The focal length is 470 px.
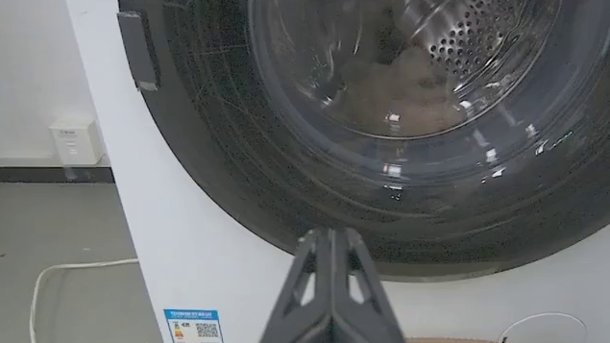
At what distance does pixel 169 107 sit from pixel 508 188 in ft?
1.03

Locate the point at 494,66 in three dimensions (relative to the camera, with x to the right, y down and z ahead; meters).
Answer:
(0.180, -0.099, 0.442)

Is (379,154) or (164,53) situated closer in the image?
(164,53)

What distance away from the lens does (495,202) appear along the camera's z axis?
0.43 metres

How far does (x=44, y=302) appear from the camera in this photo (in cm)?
82.8

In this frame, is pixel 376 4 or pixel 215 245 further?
pixel 215 245

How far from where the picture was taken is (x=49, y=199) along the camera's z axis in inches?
44.76

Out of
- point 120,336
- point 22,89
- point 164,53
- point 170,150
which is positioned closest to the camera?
point 164,53

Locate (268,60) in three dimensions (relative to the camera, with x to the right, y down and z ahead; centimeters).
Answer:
(-3.2, -10.1, 44.5)

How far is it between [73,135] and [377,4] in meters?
0.90

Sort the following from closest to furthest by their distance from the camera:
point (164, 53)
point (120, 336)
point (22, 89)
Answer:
point (164, 53) → point (120, 336) → point (22, 89)

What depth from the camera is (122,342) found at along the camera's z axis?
2.402 ft

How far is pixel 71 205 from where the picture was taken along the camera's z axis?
1.11 meters

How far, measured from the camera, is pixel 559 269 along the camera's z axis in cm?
51.2

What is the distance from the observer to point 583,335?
0.56m

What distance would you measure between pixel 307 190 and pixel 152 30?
0.633 feet

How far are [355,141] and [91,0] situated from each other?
269 mm

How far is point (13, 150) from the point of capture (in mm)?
1177

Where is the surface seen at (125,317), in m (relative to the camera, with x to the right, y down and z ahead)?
(-0.295, 0.242, 0.777)

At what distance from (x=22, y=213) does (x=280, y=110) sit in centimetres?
89.2

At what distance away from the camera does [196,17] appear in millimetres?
400

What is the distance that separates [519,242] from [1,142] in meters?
1.19

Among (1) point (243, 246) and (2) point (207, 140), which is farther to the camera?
(1) point (243, 246)
